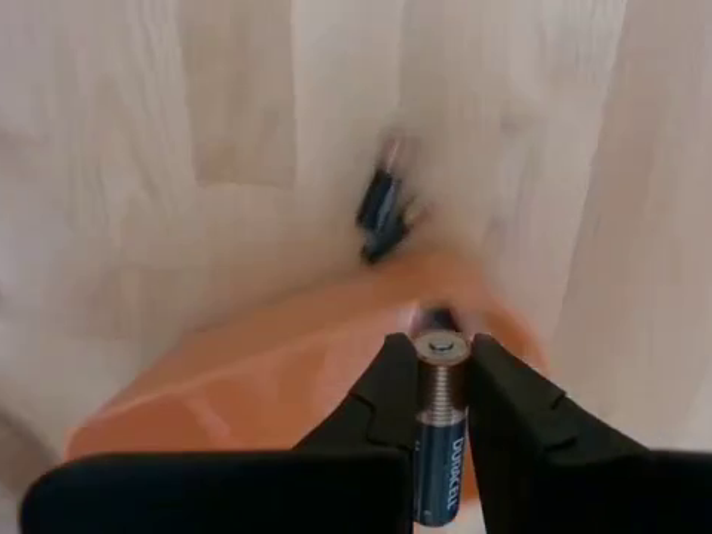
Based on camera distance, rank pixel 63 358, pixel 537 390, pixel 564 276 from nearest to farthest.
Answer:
pixel 537 390, pixel 564 276, pixel 63 358

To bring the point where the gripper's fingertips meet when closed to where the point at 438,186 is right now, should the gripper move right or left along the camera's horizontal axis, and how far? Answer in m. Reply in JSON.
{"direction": "right", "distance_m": 0.021}

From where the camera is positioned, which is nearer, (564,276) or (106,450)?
(106,450)

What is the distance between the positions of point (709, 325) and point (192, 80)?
30.6 centimetres

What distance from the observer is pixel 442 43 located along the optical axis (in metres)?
0.21

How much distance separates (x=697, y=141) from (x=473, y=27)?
122mm

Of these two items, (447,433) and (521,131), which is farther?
(521,131)

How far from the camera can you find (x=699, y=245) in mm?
239

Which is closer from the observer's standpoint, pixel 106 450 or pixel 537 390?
pixel 537 390

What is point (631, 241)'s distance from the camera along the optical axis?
0.24 m

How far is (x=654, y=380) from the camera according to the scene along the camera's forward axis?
0.922ft

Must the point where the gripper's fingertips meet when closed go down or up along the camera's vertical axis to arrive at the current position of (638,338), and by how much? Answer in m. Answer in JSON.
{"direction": "down", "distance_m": 0.023}

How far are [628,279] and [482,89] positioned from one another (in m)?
0.13

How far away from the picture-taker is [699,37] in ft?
0.64

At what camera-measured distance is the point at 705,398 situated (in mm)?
284

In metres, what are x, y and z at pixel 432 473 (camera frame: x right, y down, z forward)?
(0.015, 0.041, 0.093)

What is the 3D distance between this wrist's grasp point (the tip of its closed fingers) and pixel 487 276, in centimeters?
15.9

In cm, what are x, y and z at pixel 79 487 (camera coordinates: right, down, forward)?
(-2.1, 1.6, 3.7)

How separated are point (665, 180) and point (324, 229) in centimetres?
17.4

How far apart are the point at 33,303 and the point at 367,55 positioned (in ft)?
0.77

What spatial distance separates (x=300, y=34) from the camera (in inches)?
8.33

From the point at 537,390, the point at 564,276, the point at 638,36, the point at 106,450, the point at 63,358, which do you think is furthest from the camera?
the point at 63,358

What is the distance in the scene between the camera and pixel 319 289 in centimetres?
25.7

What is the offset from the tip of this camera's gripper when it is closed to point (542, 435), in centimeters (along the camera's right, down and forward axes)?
(0.4, 0.2, -4.9)

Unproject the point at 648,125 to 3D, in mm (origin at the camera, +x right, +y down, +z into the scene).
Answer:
(139, -67, 215)

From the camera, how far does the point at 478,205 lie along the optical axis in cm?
24.0

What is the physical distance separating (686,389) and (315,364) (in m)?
0.23
